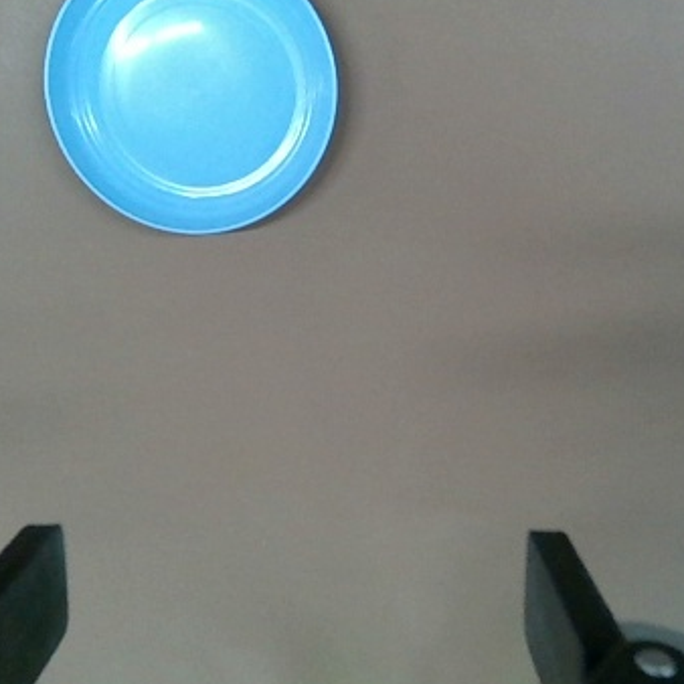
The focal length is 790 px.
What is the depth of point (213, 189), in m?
0.562
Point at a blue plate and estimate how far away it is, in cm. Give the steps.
Location: (191, 83)
Edge pixels: (43, 84), (338, 84)
Size in the image = 338 − 43 = 295 px
Real size ≈ 20.2 cm
Distance from the camera = focal length × real size / size in the image = 790 × 20.2 / 295 = 54.1 cm
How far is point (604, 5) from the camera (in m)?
0.540
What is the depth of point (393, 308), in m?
0.591
